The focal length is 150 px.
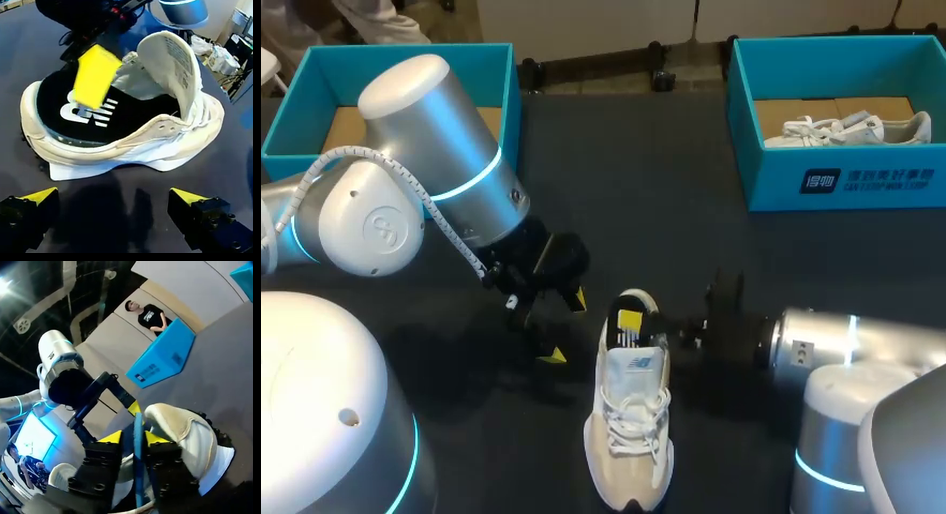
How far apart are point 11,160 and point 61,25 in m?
0.420

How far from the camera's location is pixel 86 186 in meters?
0.186

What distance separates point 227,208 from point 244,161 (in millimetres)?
273

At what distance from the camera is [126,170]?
20.6cm

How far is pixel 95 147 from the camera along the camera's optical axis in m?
0.120

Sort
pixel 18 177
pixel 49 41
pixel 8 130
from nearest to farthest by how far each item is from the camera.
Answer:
pixel 18 177
pixel 8 130
pixel 49 41

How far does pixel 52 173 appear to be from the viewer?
0.533 feet

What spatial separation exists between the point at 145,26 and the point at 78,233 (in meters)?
0.560

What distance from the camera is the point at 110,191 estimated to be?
188mm

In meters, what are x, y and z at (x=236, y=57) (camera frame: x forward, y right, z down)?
(1.696, 1.673, -1.049)

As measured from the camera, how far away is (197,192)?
20.6 cm

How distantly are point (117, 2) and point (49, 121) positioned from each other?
0.127m

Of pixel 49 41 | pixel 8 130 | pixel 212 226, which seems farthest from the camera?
pixel 49 41

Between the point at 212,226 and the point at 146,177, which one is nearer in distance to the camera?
the point at 212,226

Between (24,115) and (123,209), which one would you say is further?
(123,209)

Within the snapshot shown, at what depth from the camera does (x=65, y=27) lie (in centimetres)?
36.5

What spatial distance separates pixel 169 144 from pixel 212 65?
6.954 feet

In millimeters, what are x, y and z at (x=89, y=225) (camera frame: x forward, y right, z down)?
(161, -44, 125)

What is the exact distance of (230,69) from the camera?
1.661 metres

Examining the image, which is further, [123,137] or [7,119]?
[7,119]

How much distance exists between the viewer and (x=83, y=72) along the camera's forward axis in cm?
9.6

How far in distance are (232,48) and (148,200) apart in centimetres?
254.6

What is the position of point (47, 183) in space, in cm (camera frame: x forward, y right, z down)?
(17.6, -10.6, 7.6)
